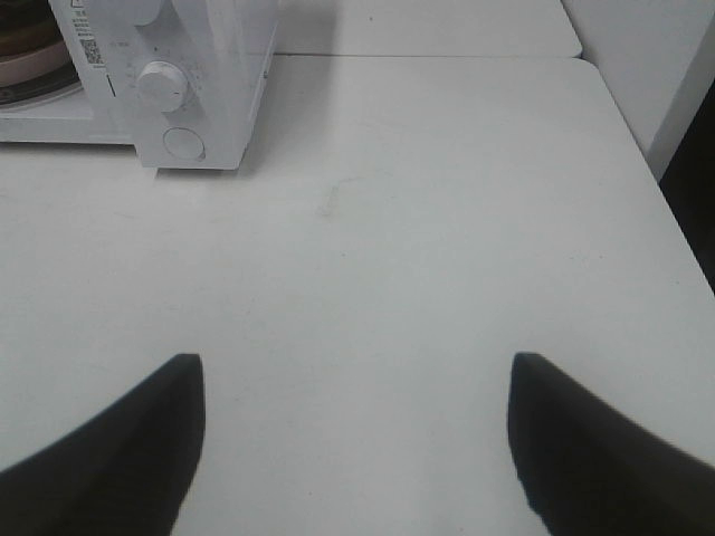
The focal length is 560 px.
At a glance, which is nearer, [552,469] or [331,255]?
[552,469]

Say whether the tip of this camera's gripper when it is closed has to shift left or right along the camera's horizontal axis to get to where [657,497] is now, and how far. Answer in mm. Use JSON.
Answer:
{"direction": "right", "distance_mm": 37}

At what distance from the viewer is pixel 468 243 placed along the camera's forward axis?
48.8 centimetres

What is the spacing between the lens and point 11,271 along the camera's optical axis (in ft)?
1.54

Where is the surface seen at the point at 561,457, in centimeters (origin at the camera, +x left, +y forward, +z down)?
(-3.5, 9.7, 3.6)

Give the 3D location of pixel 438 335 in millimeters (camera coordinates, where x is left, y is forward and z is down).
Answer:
(-62, 425, 68)

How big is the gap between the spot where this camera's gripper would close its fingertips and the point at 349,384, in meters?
0.28

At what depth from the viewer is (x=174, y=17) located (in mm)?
420

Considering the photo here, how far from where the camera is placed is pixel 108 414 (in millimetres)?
87

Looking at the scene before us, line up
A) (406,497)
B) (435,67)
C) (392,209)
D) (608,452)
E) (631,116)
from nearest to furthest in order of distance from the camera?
1. (608,452)
2. (406,497)
3. (392,209)
4. (631,116)
5. (435,67)

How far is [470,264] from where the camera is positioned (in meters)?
0.47

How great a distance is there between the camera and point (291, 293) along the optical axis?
45.2 cm

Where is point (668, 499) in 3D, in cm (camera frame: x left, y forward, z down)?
(-3.8, 6.8, 3.1)

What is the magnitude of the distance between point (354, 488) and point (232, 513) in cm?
7.5

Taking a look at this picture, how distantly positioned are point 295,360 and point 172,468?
31.6 centimetres

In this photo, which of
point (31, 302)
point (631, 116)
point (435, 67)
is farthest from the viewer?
point (435, 67)

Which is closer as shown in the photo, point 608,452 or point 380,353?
point 608,452

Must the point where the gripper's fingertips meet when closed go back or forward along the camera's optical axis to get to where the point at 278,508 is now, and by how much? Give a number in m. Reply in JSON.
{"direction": "forward", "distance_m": 0.222}

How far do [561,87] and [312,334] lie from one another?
0.44m

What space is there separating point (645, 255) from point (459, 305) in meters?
0.17

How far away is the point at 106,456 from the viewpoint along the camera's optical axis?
0.251ft

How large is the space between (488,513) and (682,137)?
41.5 cm

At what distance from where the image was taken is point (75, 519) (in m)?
0.07

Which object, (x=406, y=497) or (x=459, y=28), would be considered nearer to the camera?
(x=406, y=497)

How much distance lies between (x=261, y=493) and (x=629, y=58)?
56.3cm

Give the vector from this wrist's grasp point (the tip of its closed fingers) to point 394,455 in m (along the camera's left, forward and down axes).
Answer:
(-0.024, 0.243, 0.104)

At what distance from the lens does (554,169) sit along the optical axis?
555 mm
